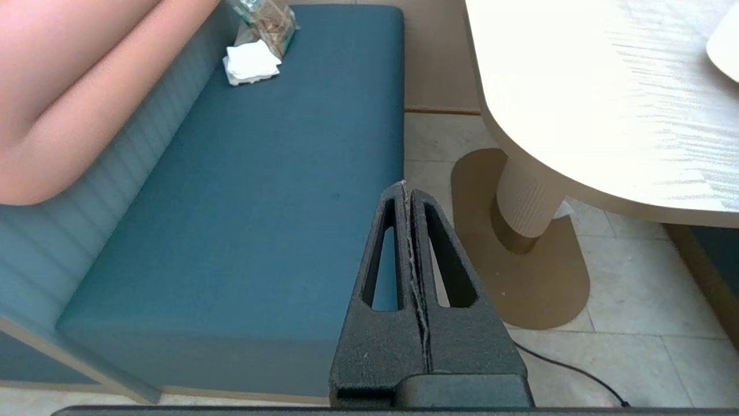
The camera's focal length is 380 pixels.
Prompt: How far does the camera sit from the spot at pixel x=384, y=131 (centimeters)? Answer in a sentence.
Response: From the viewpoint of this photo, the spot at pixel x=384, y=131 is 85.0 cm away.

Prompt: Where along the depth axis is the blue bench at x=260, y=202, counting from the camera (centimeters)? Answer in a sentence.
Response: The z-distance from the camera to the blue bench at x=260, y=202 is 71.7 cm.

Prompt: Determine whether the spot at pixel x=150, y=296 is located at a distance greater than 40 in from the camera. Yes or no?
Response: No

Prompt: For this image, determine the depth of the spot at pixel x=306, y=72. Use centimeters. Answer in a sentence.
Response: The distance between the lens and the spot at pixel x=306, y=72 is 101.0 cm.

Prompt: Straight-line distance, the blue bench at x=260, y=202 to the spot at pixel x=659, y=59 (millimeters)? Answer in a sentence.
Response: The distance from the blue bench at x=260, y=202 to the spot at pixel x=659, y=59 is 654 mm.

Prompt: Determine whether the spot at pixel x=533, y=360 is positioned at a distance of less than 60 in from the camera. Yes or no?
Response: Yes

